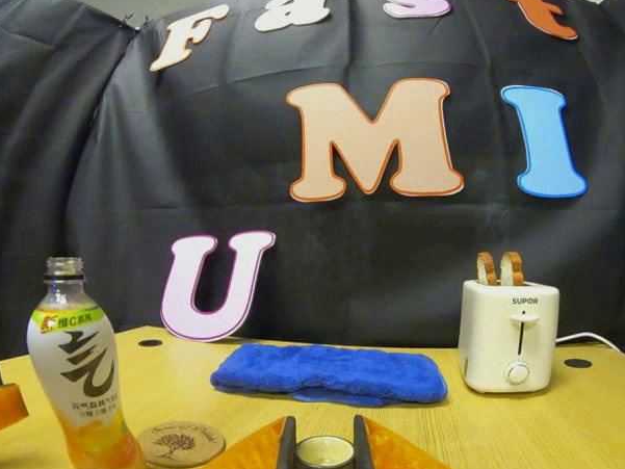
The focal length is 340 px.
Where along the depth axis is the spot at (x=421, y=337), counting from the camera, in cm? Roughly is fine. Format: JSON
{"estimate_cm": 72}
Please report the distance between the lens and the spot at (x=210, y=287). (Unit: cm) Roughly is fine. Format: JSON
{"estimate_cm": 93}
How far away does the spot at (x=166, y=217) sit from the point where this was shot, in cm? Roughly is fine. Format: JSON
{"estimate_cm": 100}
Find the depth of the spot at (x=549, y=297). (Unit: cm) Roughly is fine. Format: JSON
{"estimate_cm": 37}
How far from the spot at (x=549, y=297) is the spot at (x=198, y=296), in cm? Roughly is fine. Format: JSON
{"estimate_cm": 89}
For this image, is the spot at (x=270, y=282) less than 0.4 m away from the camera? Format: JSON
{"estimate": false}
